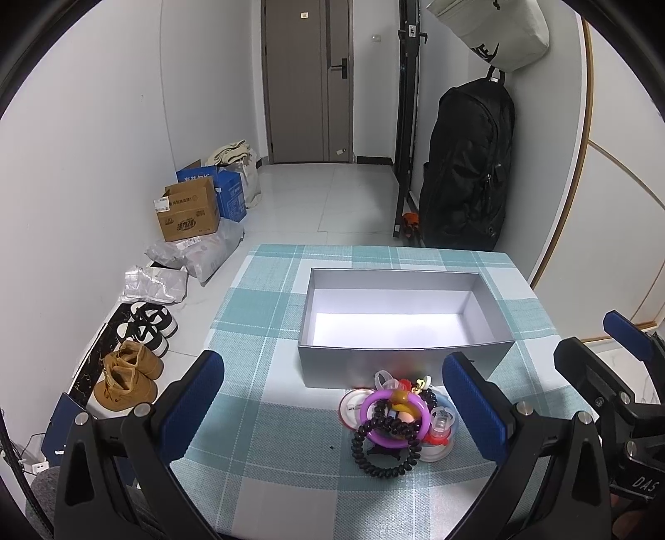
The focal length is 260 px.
What's the depth of pixel column 426, row 182 in this frame?

24.1 inches

What distance separates pixel column 398, row 171 from the camera?

79.4 inches

Please tell me the depth of pixel column 287, row 373 as seen from the camera.

9.0 inches

How far is pixel column 460, row 290 from where the picture was taken?

10.2 inches

Estimate how far from the lens pixel column 267, row 379 is.

8.8 inches

Which is the more faraway one, pixel column 380, row 484 or pixel column 353, row 253?

pixel column 353, row 253

What is the true 3D distance from pixel column 380, row 484 to pixel column 267, row 379?

5.5 inches

How far do you reckon pixel column 398, row 171 is from pixel column 426, row 182?

63.0 inches

